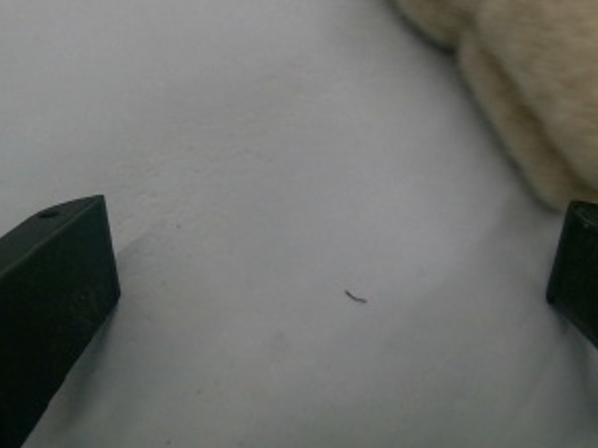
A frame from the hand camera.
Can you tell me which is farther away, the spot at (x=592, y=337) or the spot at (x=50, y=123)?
the spot at (x=50, y=123)

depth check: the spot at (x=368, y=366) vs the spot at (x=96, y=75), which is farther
the spot at (x=96, y=75)

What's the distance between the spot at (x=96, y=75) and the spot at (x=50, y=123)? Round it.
about 2 cm

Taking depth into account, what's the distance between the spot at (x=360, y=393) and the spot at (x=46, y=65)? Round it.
about 11 cm

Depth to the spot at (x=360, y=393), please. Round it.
about 9 cm

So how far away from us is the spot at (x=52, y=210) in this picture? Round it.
about 8 cm

